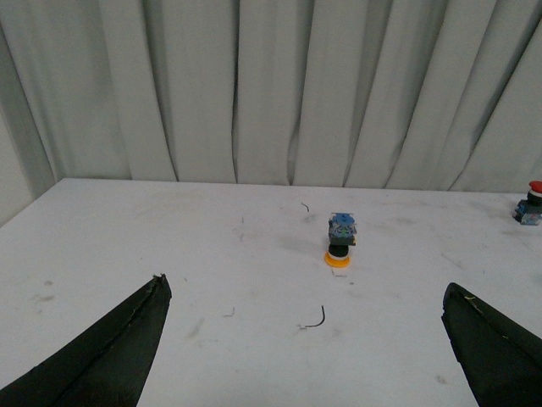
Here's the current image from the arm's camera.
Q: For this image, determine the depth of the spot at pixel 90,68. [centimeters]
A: Looks like 57.0 centimeters.
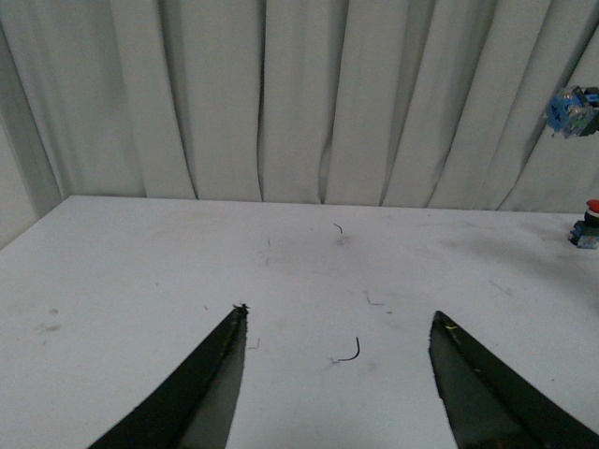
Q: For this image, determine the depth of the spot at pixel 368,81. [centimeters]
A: Looks like 55.6 centimeters.
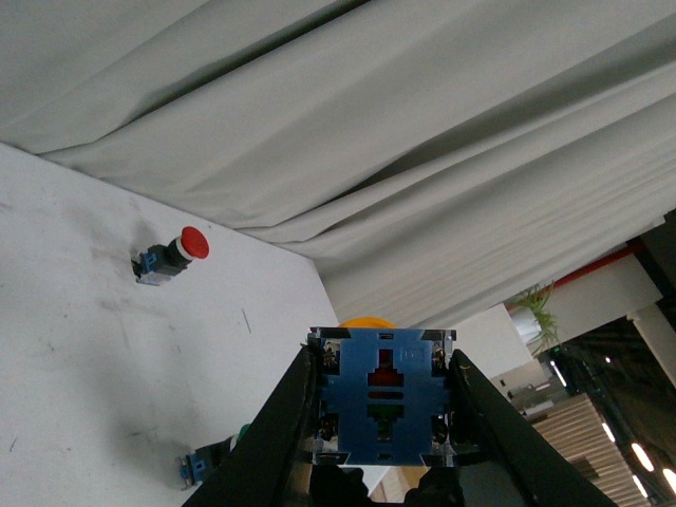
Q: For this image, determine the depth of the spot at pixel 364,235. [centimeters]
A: Looks like 87.0 centimeters.
